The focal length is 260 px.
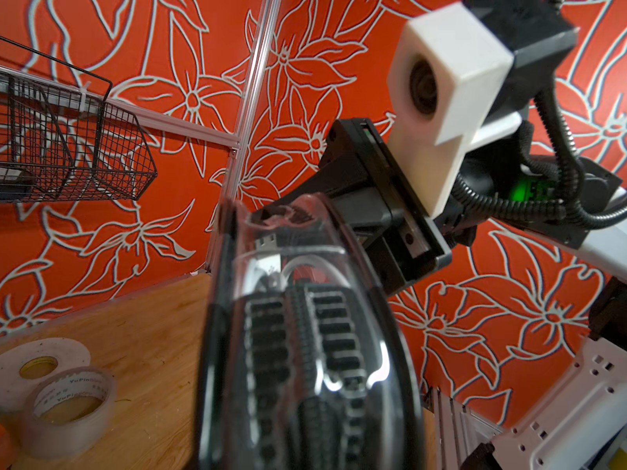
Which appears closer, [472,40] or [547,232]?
[472,40]

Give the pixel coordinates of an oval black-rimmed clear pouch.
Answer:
[306,346]

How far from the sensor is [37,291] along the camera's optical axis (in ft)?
1.579

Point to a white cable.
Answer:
[312, 263]

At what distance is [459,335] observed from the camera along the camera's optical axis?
654mm

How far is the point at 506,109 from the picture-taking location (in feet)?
0.305

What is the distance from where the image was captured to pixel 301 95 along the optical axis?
0.725 m

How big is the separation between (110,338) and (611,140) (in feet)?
3.320

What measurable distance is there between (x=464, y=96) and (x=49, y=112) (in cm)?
56.5

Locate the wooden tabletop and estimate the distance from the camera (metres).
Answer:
[155,325], 0.566 metres

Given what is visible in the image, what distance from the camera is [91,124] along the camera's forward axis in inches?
17.47

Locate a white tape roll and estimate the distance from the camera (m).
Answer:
[1, 378], 0.372 m

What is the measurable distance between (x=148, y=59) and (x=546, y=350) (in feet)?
3.282

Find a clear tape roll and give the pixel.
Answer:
(49, 396)

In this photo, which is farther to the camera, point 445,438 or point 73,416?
point 445,438

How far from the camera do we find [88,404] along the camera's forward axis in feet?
1.272

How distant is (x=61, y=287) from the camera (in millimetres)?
515

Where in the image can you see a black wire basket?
(119, 163)

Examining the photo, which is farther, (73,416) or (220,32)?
(220,32)

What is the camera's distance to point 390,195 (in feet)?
0.462

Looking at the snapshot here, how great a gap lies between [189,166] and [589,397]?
0.821 metres

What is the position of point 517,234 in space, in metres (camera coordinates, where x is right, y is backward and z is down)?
(0.438, -0.576, -0.001)

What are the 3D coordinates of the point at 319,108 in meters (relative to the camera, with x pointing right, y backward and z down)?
(0.017, -0.708, -0.324)
